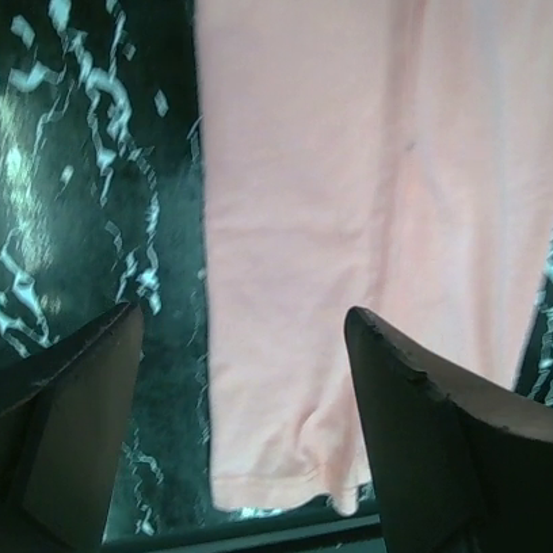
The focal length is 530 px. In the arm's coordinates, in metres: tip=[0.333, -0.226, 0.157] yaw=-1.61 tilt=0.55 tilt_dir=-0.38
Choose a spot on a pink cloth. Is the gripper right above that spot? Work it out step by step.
Pink cloth: at (400, 69)
Going straight down, the gripper lands at: (192, 194)
Error right in the picture ≈ 0.110 m
Error up in the picture ≈ 0.063 m
Picture right, in the arm's axes = (cos(yaw), sin(yaw)) = (cos(-1.61), sin(-1.61)) = (-0.039, -0.999)
Picture up, in the arm's axes = (-sin(yaw), cos(yaw)) = (0.999, -0.039)
Move = error right * picture right + error up * picture up = 0.110 * (-0.039, -0.999) + 0.063 * (0.999, -0.039) = (0.059, -0.112) m
New position = tip + move = (0.333, -0.226) + (0.059, -0.112) = (0.392, -0.338) m
Length of the move = sqrt(0.059^2 + (-0.112)^2) = 0.127 m
Lined up (within 0.02 m)? 0.127 >= 0.02, so no
